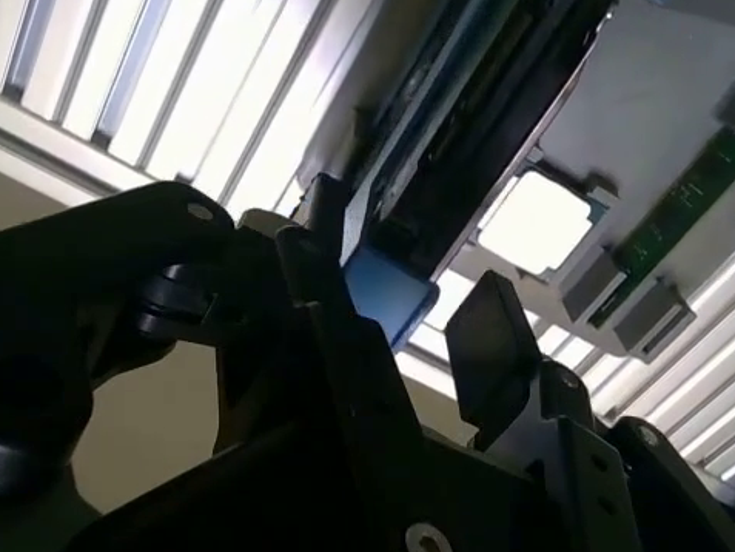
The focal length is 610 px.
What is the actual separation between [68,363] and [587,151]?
24.7 centimetres

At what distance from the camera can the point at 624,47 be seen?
246 millimetres

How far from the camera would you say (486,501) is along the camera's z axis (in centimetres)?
8.4

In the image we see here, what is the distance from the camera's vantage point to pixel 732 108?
25.0 centimetres

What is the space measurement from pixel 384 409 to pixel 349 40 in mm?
206

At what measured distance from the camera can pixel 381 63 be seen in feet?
0.832

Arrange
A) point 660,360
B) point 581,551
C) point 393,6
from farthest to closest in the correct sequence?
1. point 660,360
2. point 393,6
3. point 581,551

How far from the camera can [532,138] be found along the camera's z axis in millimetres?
122

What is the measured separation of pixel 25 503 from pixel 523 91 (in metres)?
0.102

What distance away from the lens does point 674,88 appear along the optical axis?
0.254 meters

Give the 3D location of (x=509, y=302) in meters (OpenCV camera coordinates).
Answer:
(0.033, 0.006, 0.141)

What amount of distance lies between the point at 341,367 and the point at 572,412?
5.0 cm

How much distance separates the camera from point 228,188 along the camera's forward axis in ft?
0.959

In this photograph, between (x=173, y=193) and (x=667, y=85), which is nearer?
(x=173, y=193)

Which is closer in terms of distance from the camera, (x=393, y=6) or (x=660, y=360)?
(x=393, y=6)

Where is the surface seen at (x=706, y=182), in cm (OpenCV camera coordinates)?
(14.6, -4.0, 25.8)

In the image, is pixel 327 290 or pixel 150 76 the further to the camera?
pixel 150 76

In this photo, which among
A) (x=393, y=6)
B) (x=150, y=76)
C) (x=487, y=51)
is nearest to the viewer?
(x=487, y=51)

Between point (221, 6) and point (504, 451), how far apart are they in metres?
0.216

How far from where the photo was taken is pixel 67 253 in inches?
3.34

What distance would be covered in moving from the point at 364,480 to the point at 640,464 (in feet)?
0.200

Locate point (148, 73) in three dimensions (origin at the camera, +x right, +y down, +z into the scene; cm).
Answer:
(-9.5, -8.8, 26.5)

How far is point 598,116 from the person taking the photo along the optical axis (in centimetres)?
26.1
